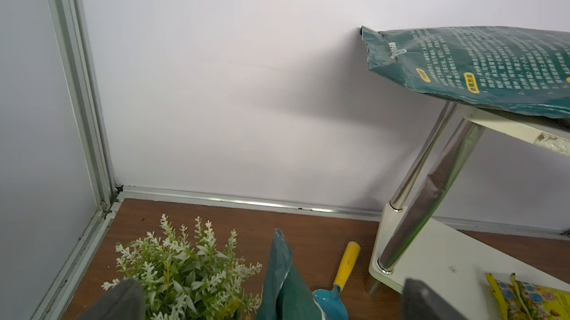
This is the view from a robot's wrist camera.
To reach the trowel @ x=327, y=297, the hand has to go right.
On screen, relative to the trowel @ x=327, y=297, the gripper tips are higher.
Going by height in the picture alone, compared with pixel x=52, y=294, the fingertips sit higher.
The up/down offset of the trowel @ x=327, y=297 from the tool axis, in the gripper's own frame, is 33.1 cm down.
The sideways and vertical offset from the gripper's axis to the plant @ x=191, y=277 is 7.1 cm to the left and 14.6 cm down.
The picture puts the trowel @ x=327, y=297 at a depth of 42.6 cm.
